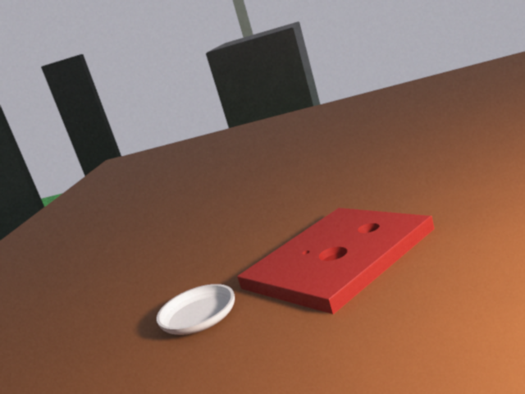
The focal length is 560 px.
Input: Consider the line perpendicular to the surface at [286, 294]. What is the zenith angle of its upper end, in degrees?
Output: 90
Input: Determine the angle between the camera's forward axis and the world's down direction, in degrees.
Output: 72
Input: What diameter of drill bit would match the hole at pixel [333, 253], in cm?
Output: 2.8
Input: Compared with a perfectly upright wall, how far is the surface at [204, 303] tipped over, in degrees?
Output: 90
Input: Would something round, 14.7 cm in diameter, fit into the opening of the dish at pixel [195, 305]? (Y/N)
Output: N
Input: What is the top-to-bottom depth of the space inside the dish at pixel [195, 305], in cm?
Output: 1.0
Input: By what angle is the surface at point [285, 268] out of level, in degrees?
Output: 0
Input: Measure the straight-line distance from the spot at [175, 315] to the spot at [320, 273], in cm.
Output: 14.3
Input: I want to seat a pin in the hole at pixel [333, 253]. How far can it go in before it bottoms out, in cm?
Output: 0.8
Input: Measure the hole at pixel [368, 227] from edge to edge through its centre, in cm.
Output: 2.2
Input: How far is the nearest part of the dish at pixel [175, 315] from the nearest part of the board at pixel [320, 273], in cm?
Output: 1.6
